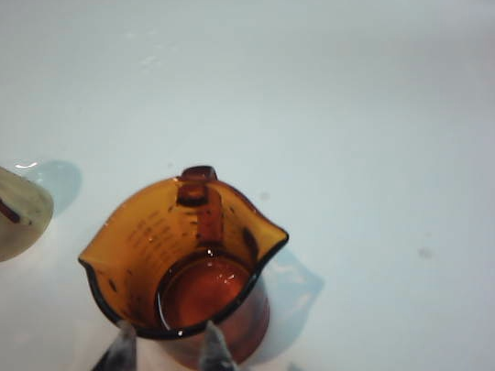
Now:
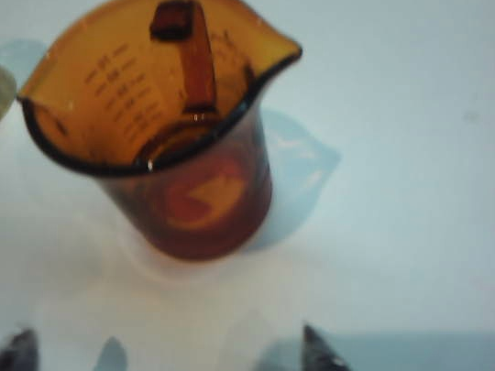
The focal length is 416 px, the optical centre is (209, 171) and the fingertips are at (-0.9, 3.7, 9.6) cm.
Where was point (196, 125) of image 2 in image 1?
[208, 256]
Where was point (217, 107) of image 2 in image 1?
[225, 245]
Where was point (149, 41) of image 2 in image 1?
[175, 206]
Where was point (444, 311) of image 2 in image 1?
out of view
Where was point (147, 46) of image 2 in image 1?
[173, 209]
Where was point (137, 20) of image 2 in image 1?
[167, 195]
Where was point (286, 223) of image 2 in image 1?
[282, 338]
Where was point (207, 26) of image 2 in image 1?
[219, 199]
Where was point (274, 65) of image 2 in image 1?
[271, 248]
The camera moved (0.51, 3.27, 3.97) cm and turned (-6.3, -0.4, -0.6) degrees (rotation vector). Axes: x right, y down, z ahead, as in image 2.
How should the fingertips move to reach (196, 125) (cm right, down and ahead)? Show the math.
Match in image 1: (208, 256)
Lens distortion: small
With the camera's turn undone = (208, 256) rotated by (6.3, 0.4, 0.6) degrees = (210, 209)
Parallax in y = 209 - 125 = 84 px
Pixels from centre = 209 - 171 = 38 px
Depth = (focal length * move down - pixels from centre * move ahead) / parallax = (416 * 3.27 - 38 * 3.97) / 84 = (1360.32 - 150.86) / 84 = 1209.46 / 84 = 14.4 cm
Right of the camera = (x - centre x) * depth / focal length = (196 - 209) * 14.4 / 416 = -0.5 cm
Down from the camera = (y - centre y) * depth / focal length = (125 - 171) * 14.4 / 416 = -1.6 cm
Offset = (right, down, depth) - fingertips = (-0.5, -1.6, 14.4) - (-0.9, 3.7, 9.6) = (0.4, -5.3, 4.8) cm
Between the fingers? no
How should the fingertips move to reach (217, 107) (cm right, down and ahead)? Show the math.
Match in image 1: (225, 245)
Lens distortion: small
With the camera's turn undone = (225, 245) rotated by (6.3, 0.4, 0.6) degrees = (227, 199)
Parallax in y = 199 - 107 = 92 px
Pixels from centre = 199 - 171 = 28 px
Depth = (focal length * move down - pixels from centre * move ahead) / parallax = (416 * 3.27 - 28 * 3.97) / 92 = (1360.32 - 111.16) / 92 = 1249.16 / 92 = 13.6 cm
Right of the camera = (x - centre x) * depth / focal length = (217 - 209) * 13.6 / 416 = 0.3 cm
Down from the camera = (y - centre y) * depth / focal length = (107 - 171) * 13.6 / 416 = -2.1 cm
Offset = (right, down, depth) - fingertips = (0.3, -2.1, 13.6) - (-0.9, 3.7, 9.6) = (1.2, -5.8, 4.0) cm
Between the fingers? no
